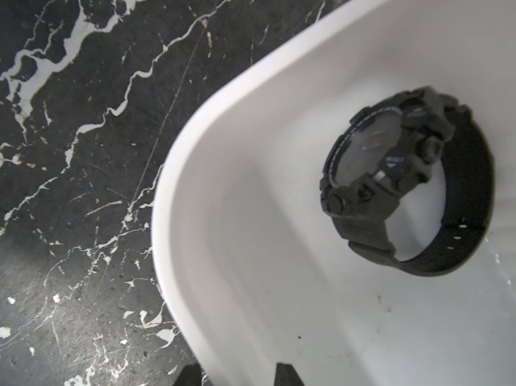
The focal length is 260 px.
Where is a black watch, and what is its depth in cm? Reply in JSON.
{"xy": [416, 129], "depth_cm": 9.4}
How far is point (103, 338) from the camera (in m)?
0.147
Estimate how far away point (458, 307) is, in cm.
15.3
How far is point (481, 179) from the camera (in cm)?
12.6
